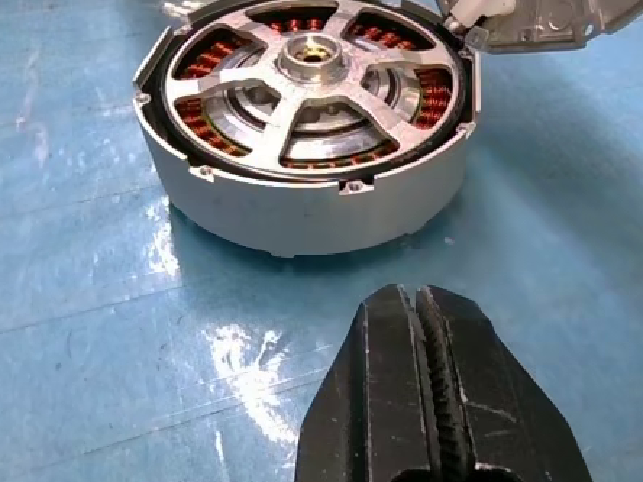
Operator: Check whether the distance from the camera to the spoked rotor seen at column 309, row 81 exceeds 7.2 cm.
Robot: Yes
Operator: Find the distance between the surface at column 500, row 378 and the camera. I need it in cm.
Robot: 7.0 cm
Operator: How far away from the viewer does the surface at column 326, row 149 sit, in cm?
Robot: 14.5 cm
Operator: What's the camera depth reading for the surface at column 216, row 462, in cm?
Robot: 12.8 cm
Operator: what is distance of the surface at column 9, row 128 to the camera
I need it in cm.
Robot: 20.3 cm
